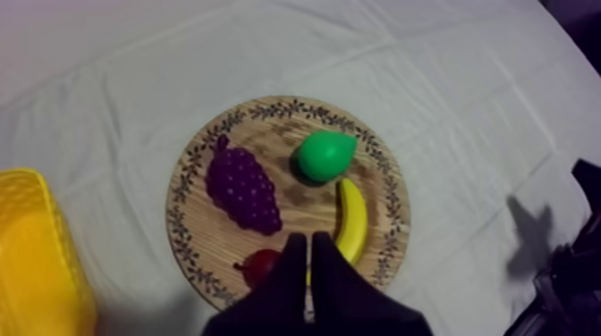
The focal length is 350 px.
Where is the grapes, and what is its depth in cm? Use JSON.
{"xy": [242, 191], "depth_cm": 40.4}
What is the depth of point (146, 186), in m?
0.432
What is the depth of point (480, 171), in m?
0.534
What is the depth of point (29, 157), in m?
0.408
